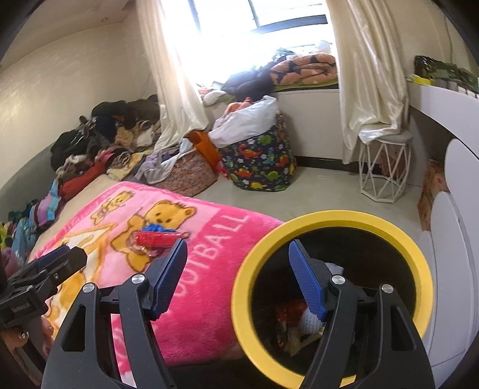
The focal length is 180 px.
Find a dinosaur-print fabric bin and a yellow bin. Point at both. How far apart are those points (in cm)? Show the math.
Dinosaur-print fabric bin: at (262, 162), depth ~ 115.7 cm
Yellow bin: at (374, 253), depth ~ 23.3 cm
Offset in the image plane ~ 32.0 cm
Depth offset = 115.7 - 23.3 = 92.4 cm
Straight-line distance = sqrt(offset in the image plane**2 + depth offset**2) = sqrt(32.0**2 + 92.4**2) = 97.8 cm
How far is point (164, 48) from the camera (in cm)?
122.4
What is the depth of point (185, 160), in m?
1.426
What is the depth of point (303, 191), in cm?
122.2
